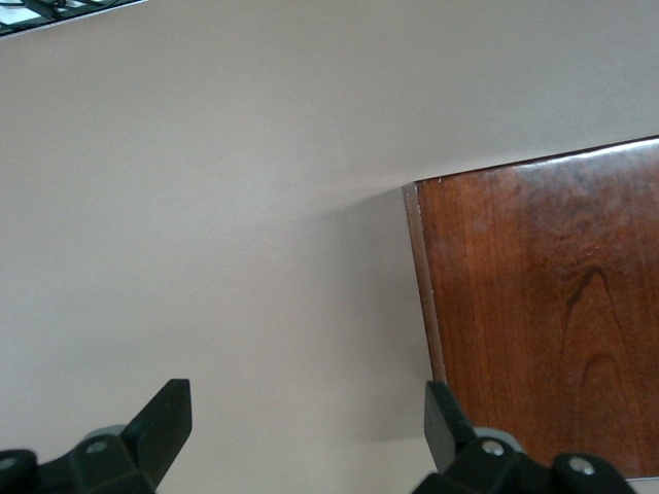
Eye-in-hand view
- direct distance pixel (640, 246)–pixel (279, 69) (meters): 0.51
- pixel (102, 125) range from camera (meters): 0.64
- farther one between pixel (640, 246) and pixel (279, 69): pixel (279, 69)
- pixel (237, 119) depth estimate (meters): 0.62
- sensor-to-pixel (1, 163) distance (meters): 0.67
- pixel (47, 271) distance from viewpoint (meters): 0.69
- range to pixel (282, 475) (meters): 0.69
